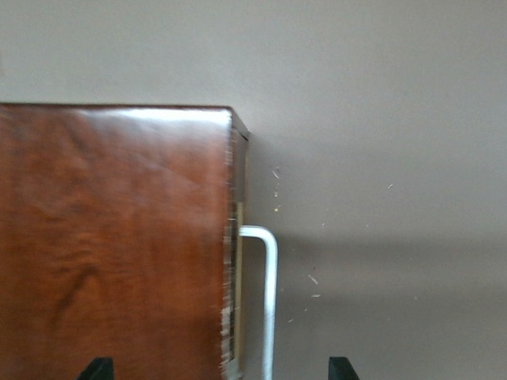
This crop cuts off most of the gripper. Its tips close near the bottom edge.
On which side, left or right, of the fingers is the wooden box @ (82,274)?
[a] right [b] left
b
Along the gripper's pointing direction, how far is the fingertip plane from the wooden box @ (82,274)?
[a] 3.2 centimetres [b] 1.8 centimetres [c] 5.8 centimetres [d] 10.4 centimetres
d
